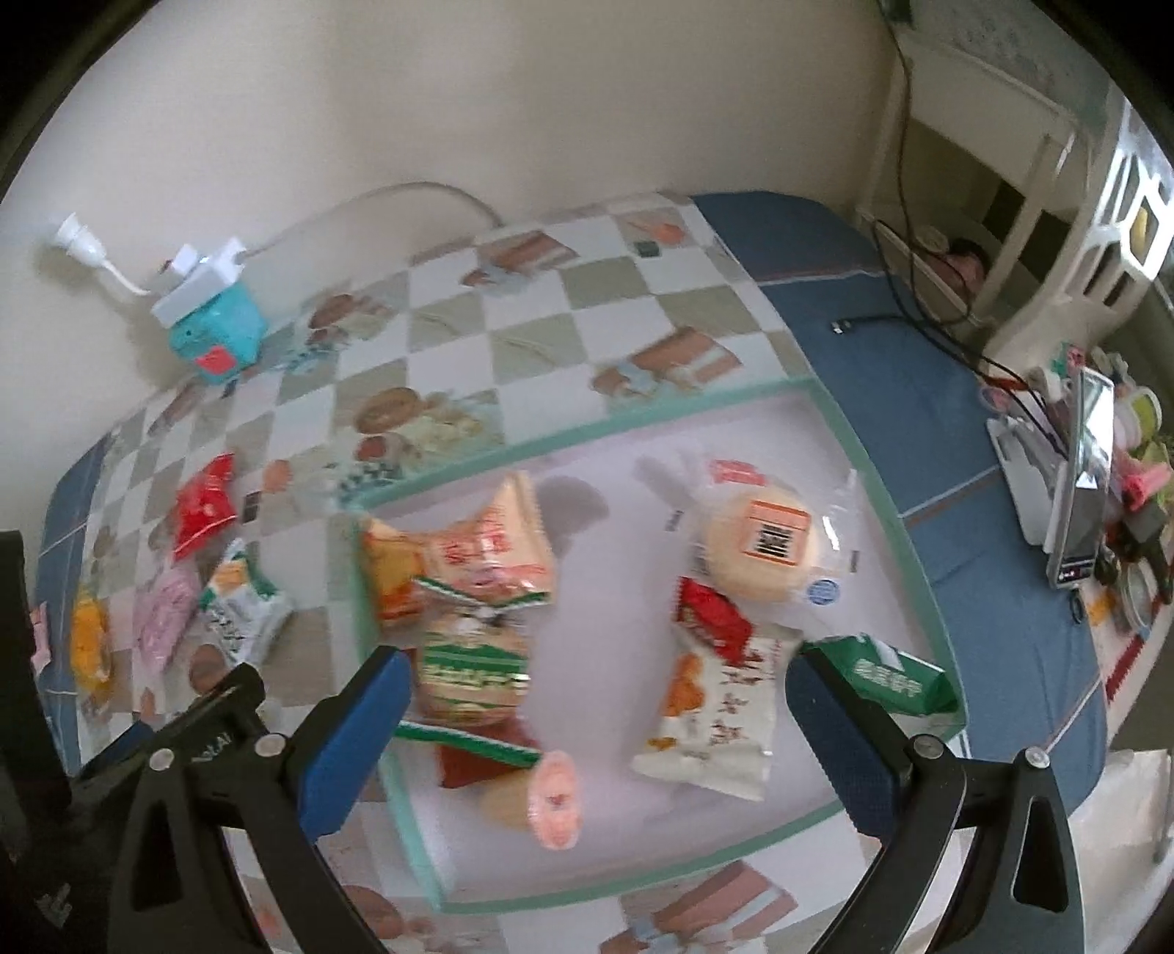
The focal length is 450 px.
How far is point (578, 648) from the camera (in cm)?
22.2
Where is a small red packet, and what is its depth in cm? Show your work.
Pixel: (712, 616)
Endpoints: (697, 638), (729, 600)
Size in the image = sqrt((729 - 697)**2 + (638 - 600)**2) = 50 px
Real size ~ 2.2 cm
Distance = focal length * real size / size in the image = 450 * 2.2 / 50 = 19.8 cm
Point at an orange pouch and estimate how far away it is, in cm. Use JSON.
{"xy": [392, 577], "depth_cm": 20.6}
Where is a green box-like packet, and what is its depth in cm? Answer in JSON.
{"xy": [891, 674], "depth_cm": 16.5}
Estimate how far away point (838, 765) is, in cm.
7.3
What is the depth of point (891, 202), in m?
0.36
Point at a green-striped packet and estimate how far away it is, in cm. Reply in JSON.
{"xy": [473, 660], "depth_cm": 17.8}
